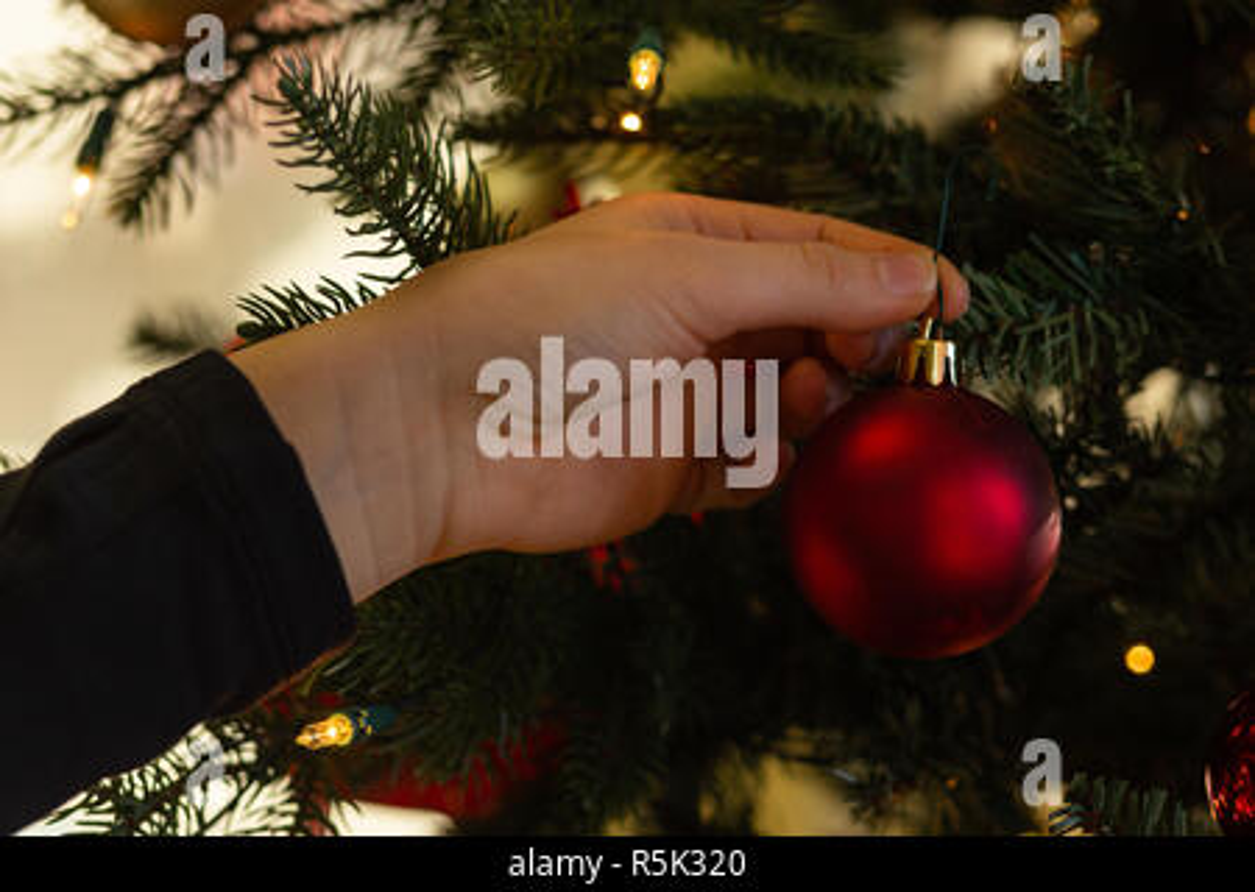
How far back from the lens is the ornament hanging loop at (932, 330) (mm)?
331 millimetres

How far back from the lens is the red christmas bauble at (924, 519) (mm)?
297 millimetres

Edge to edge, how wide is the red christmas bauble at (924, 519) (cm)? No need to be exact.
6 centimetres

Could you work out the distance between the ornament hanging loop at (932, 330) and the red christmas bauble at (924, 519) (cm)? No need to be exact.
6 centimetres

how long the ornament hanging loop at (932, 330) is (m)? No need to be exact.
0.05 metres

